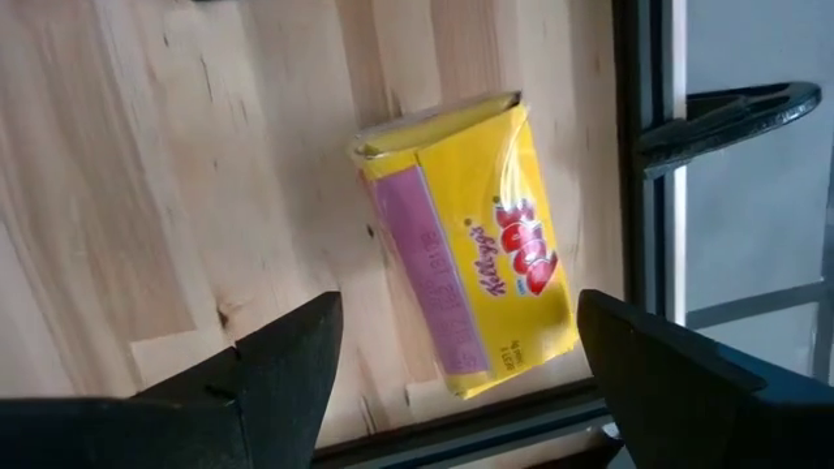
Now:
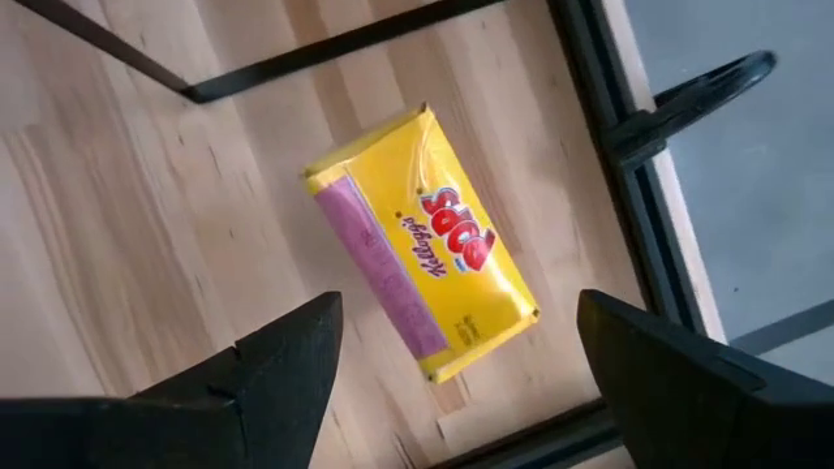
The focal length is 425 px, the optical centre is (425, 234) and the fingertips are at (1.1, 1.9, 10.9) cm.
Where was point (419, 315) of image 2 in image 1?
[464, 333]
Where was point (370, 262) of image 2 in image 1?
[424, 268]
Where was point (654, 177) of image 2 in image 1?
[670, 188]
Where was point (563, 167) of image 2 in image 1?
[583, 160]
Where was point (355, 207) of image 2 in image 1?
[419, 205]
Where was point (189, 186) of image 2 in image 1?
[170, 100]
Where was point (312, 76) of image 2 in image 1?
out of view
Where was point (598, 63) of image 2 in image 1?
[650, 54]
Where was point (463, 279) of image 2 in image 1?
[520, 302]
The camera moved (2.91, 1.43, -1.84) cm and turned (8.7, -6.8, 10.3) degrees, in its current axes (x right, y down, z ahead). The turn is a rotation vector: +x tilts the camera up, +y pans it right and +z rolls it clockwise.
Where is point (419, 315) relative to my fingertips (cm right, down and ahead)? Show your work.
In image 1: (464, 333)
Lens distortion: small
Corrected for the turn = (464, 333) rotated by (-8.7, 6.8, -10.3) degrees = (543, 393)
Shift in x = 543 − 419 = 124 px
Pixels from centre = 543 − 425 = 118 px
Depth = (focal length × move right − pixels from centre × move ahead) / shift = (425 × 2.91 − 118 × (-1.84)) / 124 = (1236.75 − (-217.12)) / 124 = 1453.87 / 124 = 11.7 cm
Right of the camera = (x − centre x) × depth / focal length = (419 − 425) × 11.7 / 425 = -0.2 cm
Down from the camera = (y − centre y) × depth / focal length = (315 − 234) × 11.7 / 425 = 2.2 cm
From the fingertips = (right, down, depth) − fingertips = (-0.2, 2.2, 11.7) − (1.1, 1.9, 10.9) = (-1.3, 0.3, 0.8) cm
Between the fingers? maybe
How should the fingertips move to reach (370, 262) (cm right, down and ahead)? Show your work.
In image 1: (424, 268)
Lens distortion: small
Corrected for the turn = (424, 268) rotated by (-8.7, 6.8, -10.3) degrees = (487, 329)
Shift in x = 487 − 370 = 117 px
Pixels from centre = 487 − 425 = 62 px
Depth = (focal length × move right − pixels from centre × move ahead) / shift = (425 × 2.91 − 62 × (-1.84)) / 117 = (1236.75 − (-114.08)) / 117 = 1350.83 / 117 = 11.5 cm
Right of the camera = (x − centre x) × depth / focal length = (370 − 425) × 11.5 / 425 = -1.5 cm
Down from the camera = (y − centre y) × depth / focal length = (262 − 234) × 11.5 / 425 = 0.8 cm
From the fingertips = (right, down, depth) − fingertips = (-1.5, 0.8, 11.5) − (1.1, 1.9, 10.9) = (-2.6, -1.1, 0.6) cm
Between the fingers? maybe
